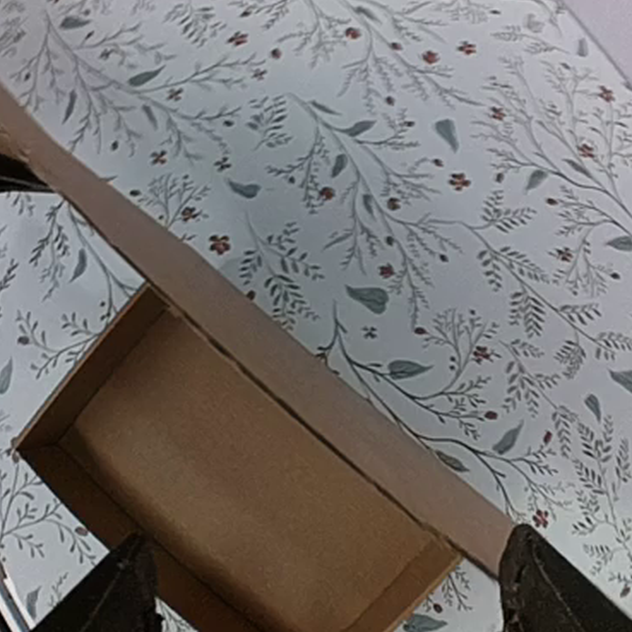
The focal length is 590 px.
Could you estimate how far the cardboard near (305, 524) is from the fingertips of the gripper?
318 mm.
